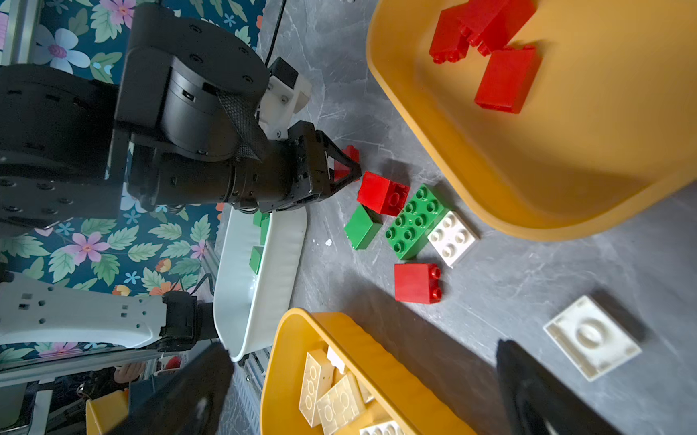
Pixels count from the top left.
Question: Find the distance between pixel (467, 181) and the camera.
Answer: Pixel (467, 181) sits about 17.1 centimeters away.

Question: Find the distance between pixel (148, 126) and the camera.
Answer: Pixel (148, 126) sits about 16.6 centimeters away.

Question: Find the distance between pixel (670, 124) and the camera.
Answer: Pixel (670, 124) sits about 13.9 centimeters away.

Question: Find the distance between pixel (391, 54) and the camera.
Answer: Pixel (391, 54) sits about 25.4 centimeters away.

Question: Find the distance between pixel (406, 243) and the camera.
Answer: Pixel (406, 243) sits about 24.8 centimeters away.

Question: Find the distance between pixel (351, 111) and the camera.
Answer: Pixel (351, 111) sits about 36.1 centimeters away.

